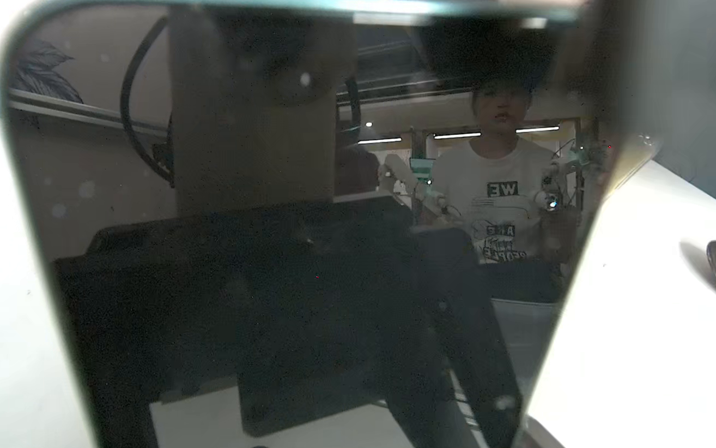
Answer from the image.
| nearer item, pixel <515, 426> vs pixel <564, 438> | pixel <515, 426> |
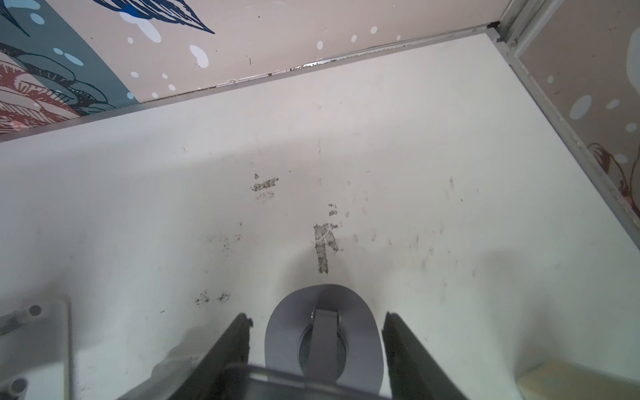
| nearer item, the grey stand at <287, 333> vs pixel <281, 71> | the grey stand at <287, 333> |
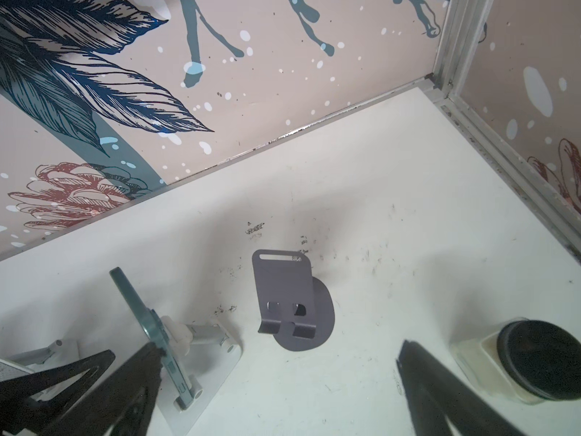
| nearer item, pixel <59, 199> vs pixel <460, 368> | pixel <460, 368> |
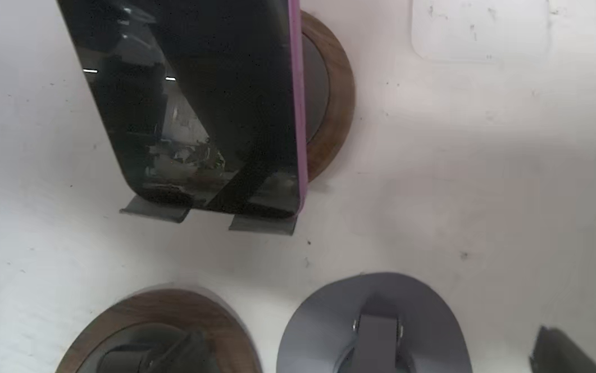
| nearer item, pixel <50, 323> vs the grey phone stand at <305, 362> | the grey phone stand at <305, 362> |
